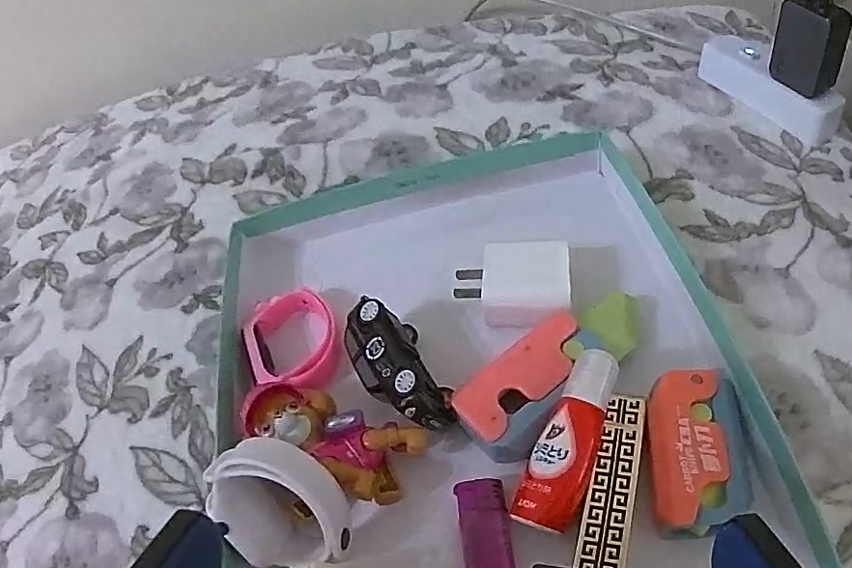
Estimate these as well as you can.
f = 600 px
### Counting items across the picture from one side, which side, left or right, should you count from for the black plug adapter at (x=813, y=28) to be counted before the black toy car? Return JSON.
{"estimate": "right"}

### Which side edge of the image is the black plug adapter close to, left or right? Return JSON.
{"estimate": "right"}

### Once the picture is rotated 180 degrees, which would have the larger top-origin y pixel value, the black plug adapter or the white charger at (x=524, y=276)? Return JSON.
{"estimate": "the black plug adapter"}

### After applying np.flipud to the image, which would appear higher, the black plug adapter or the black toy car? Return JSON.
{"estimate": "the black toy car"}

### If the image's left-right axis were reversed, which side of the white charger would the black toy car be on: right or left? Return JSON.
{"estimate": "right"}

